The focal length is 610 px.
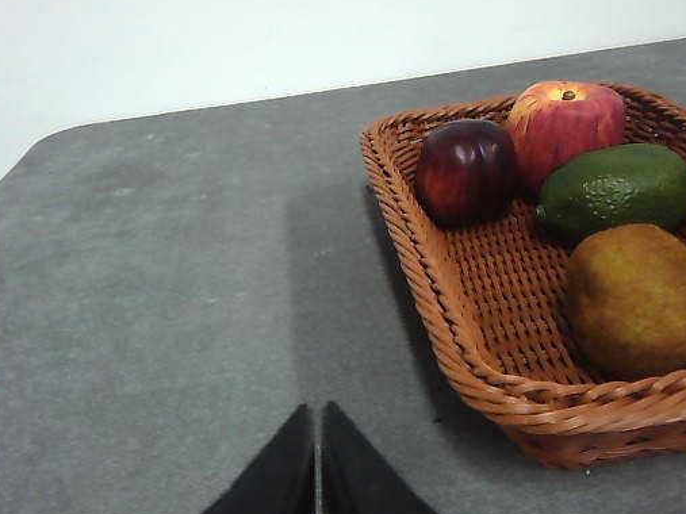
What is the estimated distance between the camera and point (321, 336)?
0.328 meters

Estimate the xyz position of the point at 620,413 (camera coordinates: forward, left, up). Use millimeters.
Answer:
(193, -85, -48)

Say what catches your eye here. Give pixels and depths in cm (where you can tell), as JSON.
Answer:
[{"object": "red fruit", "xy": [566, 126], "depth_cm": 36.3}, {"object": "dark purple fruit", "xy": [467, 172], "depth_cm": 35.9}, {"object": "green fruit", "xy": [619, 188], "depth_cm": 32.5}, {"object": "wicker basket", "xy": [491, 356]}, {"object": "yellow-brown fruit", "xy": [643, 300], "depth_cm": 24.4}]

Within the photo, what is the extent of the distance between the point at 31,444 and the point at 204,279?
142 mm

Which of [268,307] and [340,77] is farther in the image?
[340,77]

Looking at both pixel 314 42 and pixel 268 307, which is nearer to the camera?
pixel 268 307

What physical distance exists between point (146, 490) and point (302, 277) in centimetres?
16.3

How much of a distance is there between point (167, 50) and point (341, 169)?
28.4 cm

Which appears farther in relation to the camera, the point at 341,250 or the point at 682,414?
the point at 341,250

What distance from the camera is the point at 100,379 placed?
31.4 cm

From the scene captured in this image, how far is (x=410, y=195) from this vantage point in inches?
14.58

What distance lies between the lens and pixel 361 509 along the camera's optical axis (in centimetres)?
8.2

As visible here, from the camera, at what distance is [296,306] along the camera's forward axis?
35.4 centimetres

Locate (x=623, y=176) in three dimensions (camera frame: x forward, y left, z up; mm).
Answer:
(326, -144, 41)

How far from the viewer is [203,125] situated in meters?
0.655

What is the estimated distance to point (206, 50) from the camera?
0.671 meters

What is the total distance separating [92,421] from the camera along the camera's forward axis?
28.8 centimetres

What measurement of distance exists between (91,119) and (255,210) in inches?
13.28
